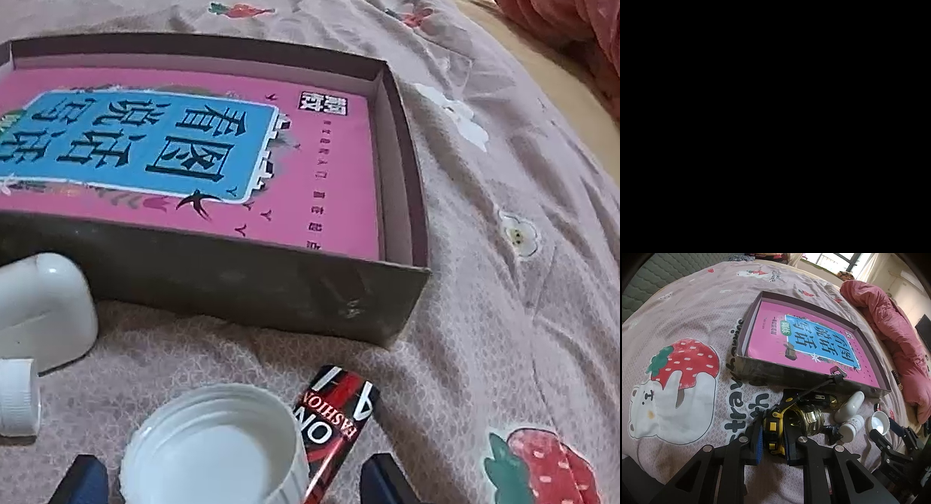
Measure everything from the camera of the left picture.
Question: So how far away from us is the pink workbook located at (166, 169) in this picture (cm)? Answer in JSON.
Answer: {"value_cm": 21.6}

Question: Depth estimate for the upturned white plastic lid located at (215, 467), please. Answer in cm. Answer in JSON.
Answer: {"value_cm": 11.2}

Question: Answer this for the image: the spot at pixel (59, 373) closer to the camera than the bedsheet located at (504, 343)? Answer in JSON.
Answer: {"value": true}

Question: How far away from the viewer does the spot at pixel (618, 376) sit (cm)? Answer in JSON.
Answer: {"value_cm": 18.4}

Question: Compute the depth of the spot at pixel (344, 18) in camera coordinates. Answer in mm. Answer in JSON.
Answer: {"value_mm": 509}

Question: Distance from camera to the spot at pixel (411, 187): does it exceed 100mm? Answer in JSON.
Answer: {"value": true}

